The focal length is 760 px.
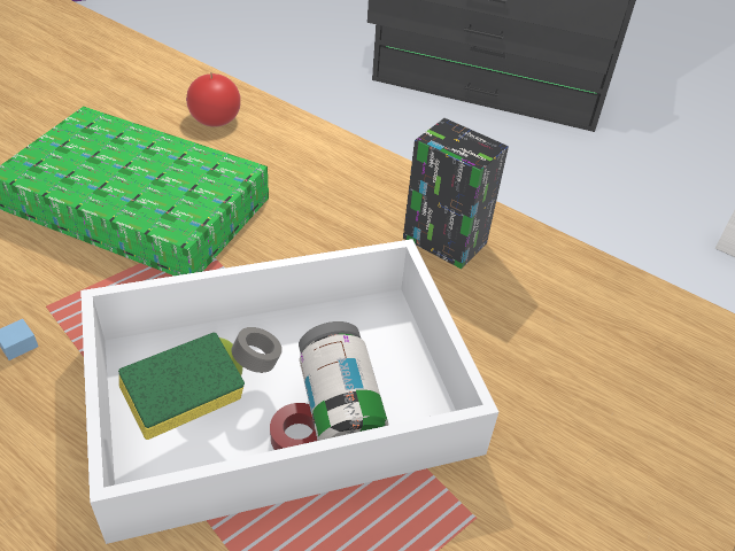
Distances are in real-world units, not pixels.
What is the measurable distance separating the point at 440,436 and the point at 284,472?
154 mm

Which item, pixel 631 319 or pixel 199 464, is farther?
pixel 631 319

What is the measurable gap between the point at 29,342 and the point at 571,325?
63.2 centimetres

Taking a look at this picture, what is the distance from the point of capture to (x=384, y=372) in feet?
2.821

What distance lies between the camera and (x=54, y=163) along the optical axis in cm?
101.2

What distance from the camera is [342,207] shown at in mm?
1072

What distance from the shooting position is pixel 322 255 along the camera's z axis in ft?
2.911

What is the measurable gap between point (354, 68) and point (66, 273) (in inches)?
72.04

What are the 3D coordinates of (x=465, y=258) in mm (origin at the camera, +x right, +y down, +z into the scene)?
(128, -22, 988)

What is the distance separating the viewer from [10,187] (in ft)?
3.217

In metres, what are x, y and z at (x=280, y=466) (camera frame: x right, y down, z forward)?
(-0.079, 0.175, 0.696)

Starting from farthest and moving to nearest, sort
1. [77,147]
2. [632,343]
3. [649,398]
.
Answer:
[77,147]
[632,343]
[649,398]

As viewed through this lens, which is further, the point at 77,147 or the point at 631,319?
the point at 77,147

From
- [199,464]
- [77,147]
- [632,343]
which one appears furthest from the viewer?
[77,147]

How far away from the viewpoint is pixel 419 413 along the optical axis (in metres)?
0.822

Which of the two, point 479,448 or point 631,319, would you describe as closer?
point 479,448

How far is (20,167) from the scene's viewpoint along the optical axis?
3.288 ft

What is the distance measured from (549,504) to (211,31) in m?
2.378

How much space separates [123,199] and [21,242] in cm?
14.7

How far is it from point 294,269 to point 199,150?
280mm

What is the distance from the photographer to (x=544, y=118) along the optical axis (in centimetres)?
243.2

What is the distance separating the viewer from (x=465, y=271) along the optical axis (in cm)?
99.2

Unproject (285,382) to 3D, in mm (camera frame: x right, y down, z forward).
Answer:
(-90, 118, 842)
